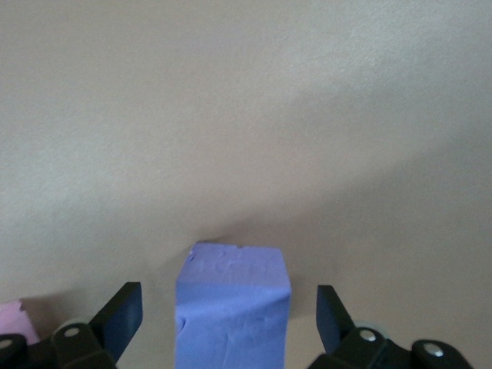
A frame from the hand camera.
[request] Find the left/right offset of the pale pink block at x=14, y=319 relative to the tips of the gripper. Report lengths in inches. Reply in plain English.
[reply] To be in line with the pale pink block at x=14, y=319, the fingertips should slide 6.3 inches left.
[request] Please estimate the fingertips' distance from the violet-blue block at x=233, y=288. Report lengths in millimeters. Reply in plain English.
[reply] From the end effector fingertips to the violet-blue block at x=233, y=288 it is 23 millimeters.
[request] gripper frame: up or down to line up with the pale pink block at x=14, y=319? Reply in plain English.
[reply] To aim directly at the pale pink block at x=14, y=319, the end effector must shift, in its own frame, down.
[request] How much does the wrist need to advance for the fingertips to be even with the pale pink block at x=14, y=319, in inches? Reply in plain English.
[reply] The approach-axis offset between the TCP and the pale pink block at x=14, y=319 is 1.9 inches.
